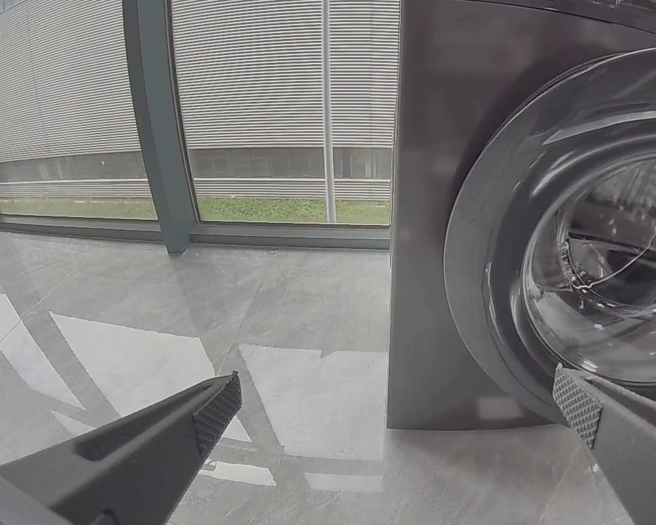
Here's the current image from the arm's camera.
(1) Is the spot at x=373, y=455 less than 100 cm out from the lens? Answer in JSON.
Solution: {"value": true}
